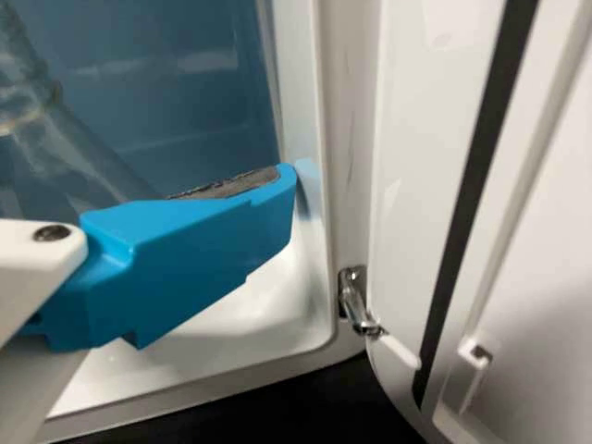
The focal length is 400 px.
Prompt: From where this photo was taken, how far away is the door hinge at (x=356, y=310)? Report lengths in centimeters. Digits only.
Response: 15.8

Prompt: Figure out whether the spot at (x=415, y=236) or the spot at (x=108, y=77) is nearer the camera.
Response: spot at (x=415, y=236)

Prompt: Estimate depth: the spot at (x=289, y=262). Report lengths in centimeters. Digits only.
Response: 21.9

